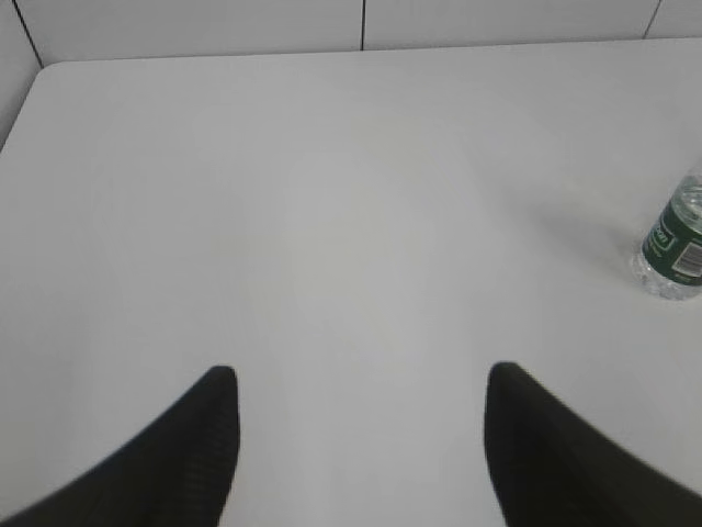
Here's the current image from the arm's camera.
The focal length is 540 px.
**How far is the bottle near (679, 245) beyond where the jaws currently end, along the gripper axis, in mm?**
293 millimetres

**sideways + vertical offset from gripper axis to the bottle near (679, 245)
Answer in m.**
right: 0.247 metres; down: 0.074 metres

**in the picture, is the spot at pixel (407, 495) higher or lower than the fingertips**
lower

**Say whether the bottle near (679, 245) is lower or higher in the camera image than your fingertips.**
higher

